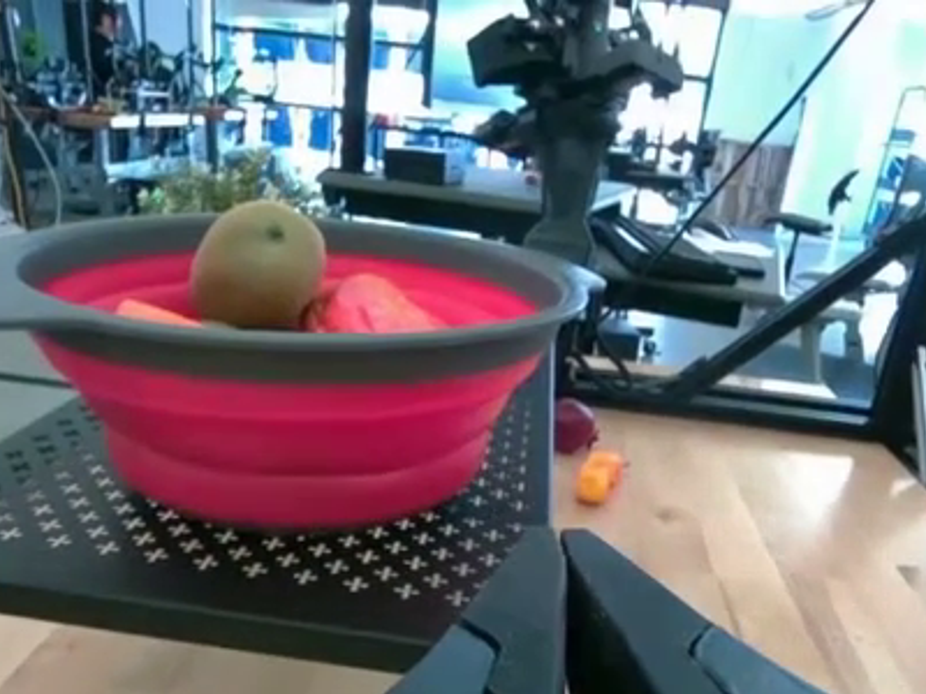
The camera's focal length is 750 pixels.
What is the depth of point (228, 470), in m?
0.224
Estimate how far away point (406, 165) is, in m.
1.318
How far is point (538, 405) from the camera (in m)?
0.389
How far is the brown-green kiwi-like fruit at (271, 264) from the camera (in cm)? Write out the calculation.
Physical size ≈ 4.9 cm
Opposite edges: (193, 264), (322, 264)
Apparent size = 322 − 193 = 129 px
Distance from the camera = focal length × physical size ÷ apparent size = 750 × 4.9 ÷ 129 = 28.5 cm
